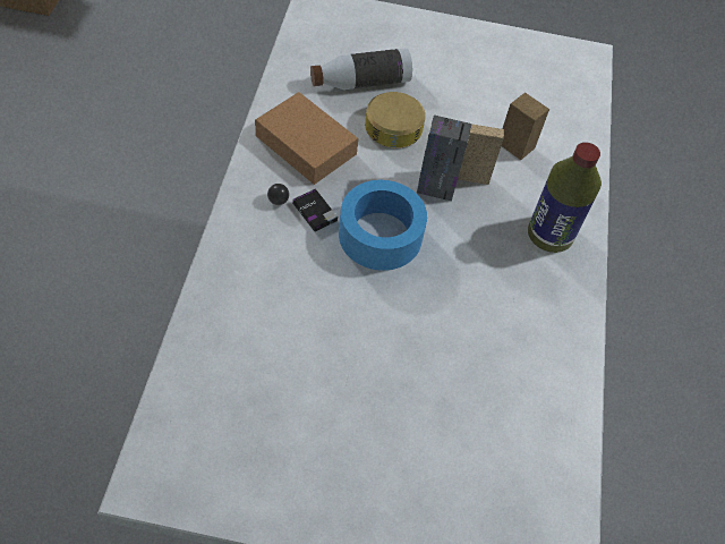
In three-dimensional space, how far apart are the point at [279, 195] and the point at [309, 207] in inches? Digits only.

1.7

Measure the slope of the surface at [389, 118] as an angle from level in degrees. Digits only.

0

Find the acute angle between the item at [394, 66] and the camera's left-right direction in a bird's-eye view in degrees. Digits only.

14

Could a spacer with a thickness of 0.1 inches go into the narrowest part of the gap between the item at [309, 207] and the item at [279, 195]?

yes

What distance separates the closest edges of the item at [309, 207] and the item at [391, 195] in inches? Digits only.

0.2

